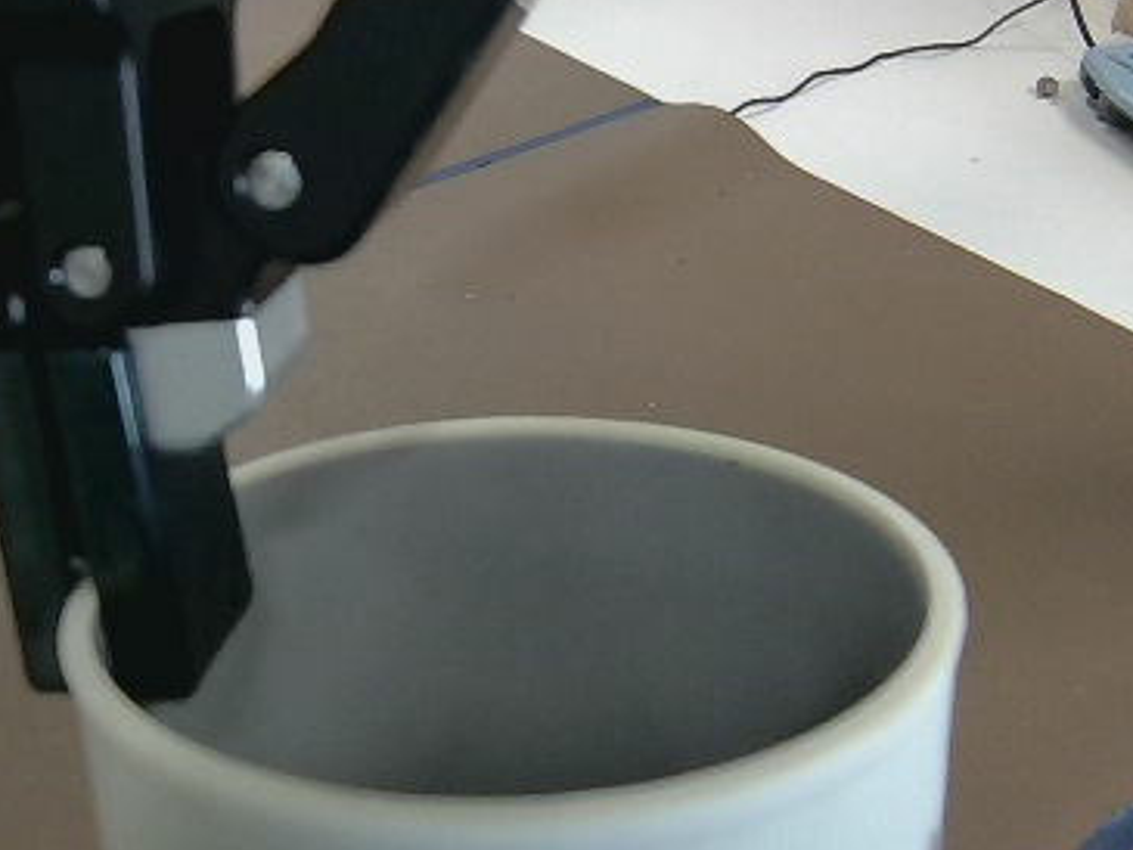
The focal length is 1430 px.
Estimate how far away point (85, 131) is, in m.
0.133
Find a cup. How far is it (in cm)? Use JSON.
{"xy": [535, 820], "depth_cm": 11.8}
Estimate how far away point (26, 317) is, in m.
0.146
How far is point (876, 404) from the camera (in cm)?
55.2
